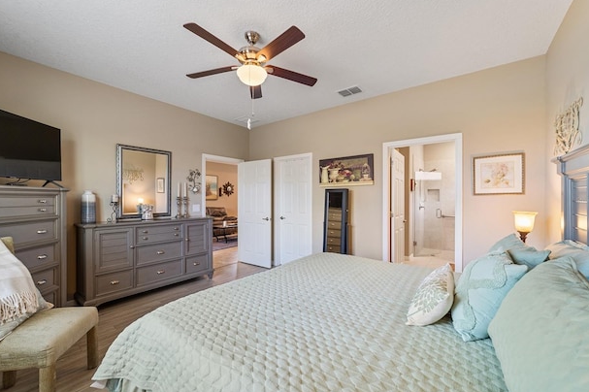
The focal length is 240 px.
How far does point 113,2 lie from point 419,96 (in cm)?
333

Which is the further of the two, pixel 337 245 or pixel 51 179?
pixel 337 245

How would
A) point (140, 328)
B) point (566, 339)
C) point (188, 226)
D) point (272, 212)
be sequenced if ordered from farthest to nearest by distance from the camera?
1. point (272, 212)
2. point (188, 226)
3. point (140, 328)
4. point (566, 339)

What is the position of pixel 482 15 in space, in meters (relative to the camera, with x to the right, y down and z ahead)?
(1.54, -1.48, 1.96)

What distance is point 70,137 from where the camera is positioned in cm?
295

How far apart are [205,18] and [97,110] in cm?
215

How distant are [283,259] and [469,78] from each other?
3.91 meters

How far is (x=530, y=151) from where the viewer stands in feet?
8.37

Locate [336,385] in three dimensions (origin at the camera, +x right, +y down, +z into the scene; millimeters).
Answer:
(138, 625, 777)

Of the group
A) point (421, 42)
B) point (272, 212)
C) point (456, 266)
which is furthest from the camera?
point (272, 212)

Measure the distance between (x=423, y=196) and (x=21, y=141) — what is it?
22.7ft

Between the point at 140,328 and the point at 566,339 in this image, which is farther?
the point at 140,328

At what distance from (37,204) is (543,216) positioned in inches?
199

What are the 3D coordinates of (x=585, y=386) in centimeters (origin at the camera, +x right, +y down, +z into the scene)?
(57, 38, 45)

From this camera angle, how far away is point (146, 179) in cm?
362

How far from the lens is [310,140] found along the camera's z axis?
4.28 meters

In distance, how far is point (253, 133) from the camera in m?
5.10

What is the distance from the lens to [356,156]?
3.75m

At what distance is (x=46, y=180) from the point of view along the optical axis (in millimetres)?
2644

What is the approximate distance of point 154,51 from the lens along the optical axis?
8.22ft

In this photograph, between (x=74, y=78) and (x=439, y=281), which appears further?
(x=74, y=78)

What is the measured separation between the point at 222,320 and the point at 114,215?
2963 mm

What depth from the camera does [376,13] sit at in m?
1.95
